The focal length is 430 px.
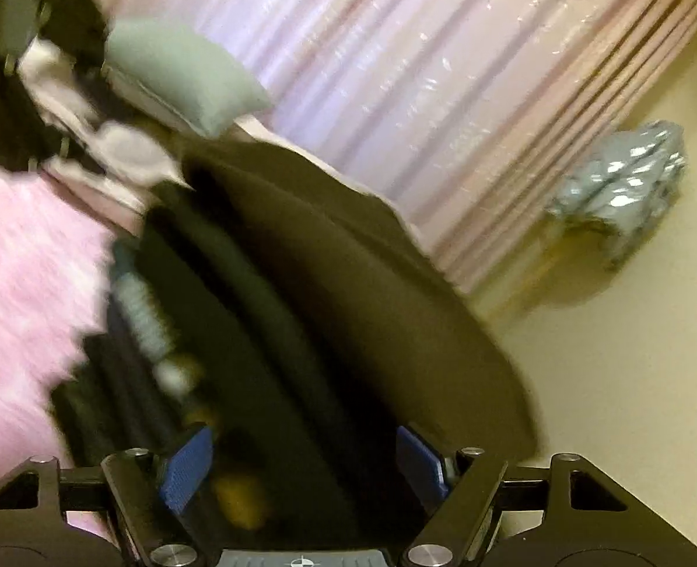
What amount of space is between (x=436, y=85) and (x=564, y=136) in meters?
0.56

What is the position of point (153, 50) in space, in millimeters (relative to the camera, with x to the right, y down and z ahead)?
(-354, -461, 670)

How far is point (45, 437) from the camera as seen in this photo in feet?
1.15

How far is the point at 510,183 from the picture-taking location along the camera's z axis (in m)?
1.62

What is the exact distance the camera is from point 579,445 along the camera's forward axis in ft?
3.96

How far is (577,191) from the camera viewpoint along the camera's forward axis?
57.77 inches

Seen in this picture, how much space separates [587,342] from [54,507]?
68.04 inches

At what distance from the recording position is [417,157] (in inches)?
64.83

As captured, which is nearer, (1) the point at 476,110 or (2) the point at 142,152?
(2) the point at 142,152

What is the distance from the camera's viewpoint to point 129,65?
66.6cm

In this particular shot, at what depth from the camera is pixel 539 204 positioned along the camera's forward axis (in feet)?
5.33

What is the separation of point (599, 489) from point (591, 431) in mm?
1441

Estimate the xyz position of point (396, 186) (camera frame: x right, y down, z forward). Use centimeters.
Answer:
(19.9, -39.4, 169.8)

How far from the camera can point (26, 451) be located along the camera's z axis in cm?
32.2

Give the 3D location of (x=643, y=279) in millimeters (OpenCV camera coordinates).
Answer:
(1157, -46, 1378)

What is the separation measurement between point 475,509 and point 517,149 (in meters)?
1.75

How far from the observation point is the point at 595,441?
116.5 cm

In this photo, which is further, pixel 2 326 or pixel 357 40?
pixel 357 40

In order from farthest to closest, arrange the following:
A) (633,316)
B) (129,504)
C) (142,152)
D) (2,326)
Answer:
(633,316) > (142,152) > (2,326) > (129,504)

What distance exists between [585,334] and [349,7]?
155.9cm

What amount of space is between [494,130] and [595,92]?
0.51 m

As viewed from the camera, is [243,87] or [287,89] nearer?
[243,87]

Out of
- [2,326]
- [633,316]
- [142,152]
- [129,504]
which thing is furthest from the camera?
[633,316]
